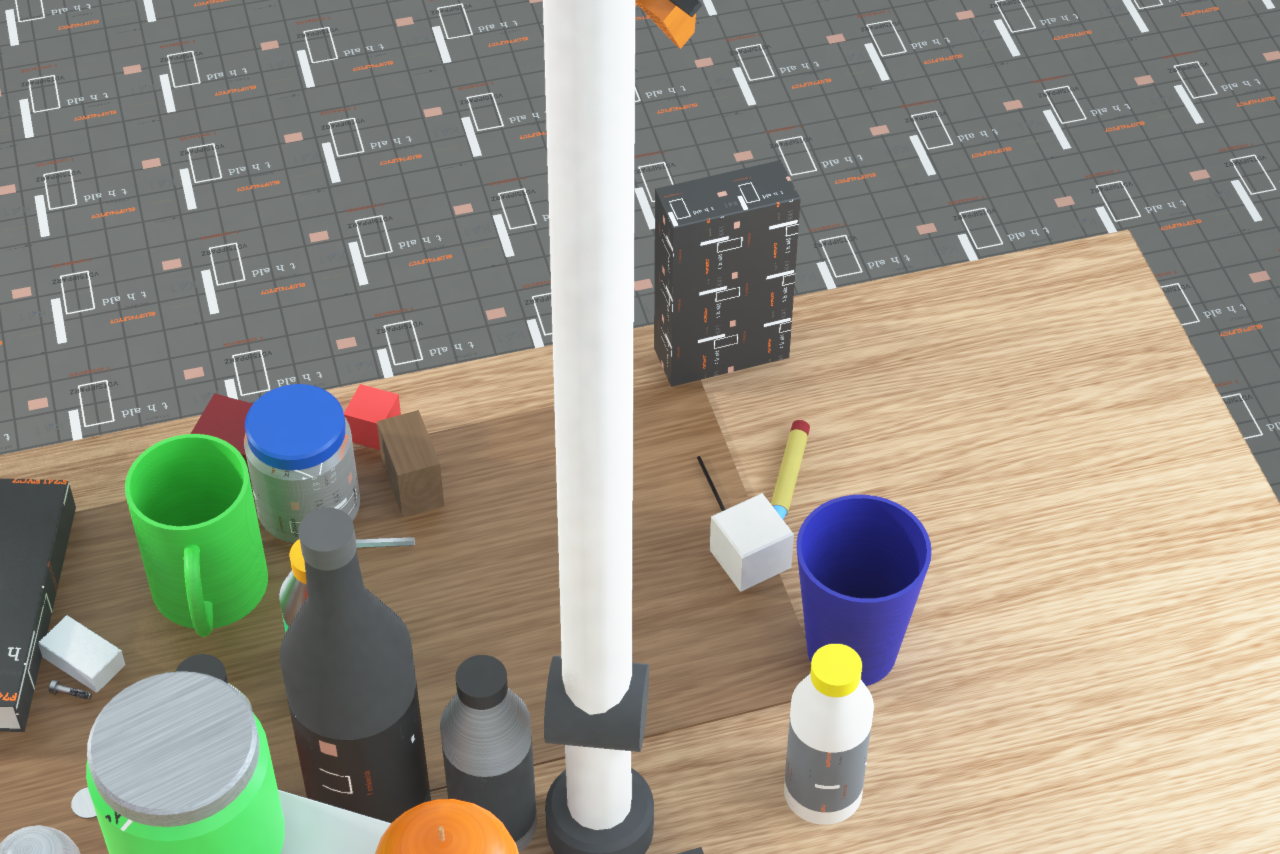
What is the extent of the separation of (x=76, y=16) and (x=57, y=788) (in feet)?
6.188

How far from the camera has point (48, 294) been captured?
293.7 cm

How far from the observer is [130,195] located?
9.985 feet

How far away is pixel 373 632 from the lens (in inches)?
54.58

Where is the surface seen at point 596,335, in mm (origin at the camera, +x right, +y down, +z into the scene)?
(-21, -44, 1195)

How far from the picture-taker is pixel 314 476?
164.2 cm

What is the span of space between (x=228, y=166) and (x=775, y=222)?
4.990ft

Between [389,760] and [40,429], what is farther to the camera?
[40,429]

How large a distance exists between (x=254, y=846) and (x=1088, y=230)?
198.9 centimetres

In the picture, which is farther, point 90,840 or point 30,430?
point 30,430

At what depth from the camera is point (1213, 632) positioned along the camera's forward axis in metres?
1.657

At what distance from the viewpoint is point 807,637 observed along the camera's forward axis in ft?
5.306

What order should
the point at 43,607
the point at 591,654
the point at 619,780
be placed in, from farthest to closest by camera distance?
the point at 43,607, the point at 619,780, the point at 591,654

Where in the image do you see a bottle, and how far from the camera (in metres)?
(828, 738), 1.486 metres

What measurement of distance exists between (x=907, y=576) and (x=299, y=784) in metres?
0.414

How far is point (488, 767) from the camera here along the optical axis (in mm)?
1462

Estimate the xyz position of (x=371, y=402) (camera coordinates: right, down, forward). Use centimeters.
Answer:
(-19.0, -1.7, 174.5)

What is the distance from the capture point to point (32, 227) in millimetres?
3008
